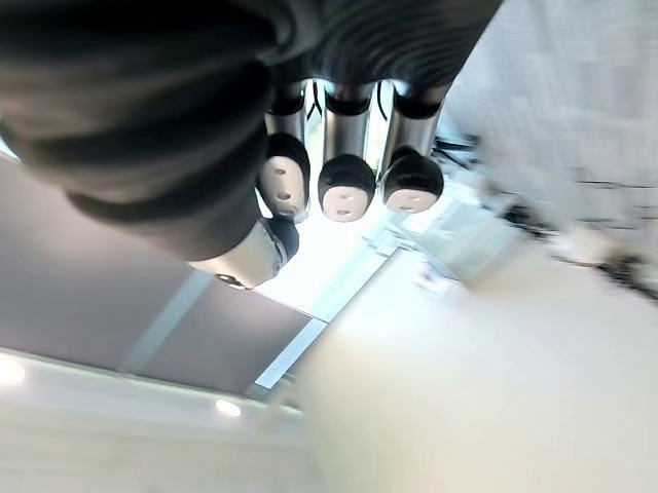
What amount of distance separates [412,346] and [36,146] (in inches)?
99.62

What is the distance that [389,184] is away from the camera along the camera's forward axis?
0.112m

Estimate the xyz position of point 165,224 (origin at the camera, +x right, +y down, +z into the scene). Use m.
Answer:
(-0.038, -0.008, 0.075)

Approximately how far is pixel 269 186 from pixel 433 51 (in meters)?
0.054

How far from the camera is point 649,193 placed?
1.057 metres

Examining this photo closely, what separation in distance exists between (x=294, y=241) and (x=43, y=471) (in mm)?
2599

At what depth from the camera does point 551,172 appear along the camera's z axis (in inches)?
54.48

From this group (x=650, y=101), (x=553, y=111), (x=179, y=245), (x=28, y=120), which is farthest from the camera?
(x=553, y=111)

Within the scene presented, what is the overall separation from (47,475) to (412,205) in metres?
2.628

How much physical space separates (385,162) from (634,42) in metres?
0.950

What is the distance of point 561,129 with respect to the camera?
1091 mm

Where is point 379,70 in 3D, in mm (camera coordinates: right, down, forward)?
(13, -41, 68)

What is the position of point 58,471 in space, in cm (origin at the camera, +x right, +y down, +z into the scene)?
(-155.4, 127.0, 179.5)

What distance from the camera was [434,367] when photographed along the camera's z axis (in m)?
2.240

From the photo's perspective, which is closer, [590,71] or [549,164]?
[590,71]

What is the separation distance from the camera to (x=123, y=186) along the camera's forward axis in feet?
0.201

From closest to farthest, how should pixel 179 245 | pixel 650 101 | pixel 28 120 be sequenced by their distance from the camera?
pixel 28 120, pixel 179 245, pixel 650 101

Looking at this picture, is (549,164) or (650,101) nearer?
(650,101)

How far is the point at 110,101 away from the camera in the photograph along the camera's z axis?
1.77 inches

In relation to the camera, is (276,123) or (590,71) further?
(590,71)

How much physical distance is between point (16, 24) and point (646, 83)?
44.75 inches

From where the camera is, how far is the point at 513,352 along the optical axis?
197.6 cm

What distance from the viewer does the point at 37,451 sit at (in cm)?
181.6
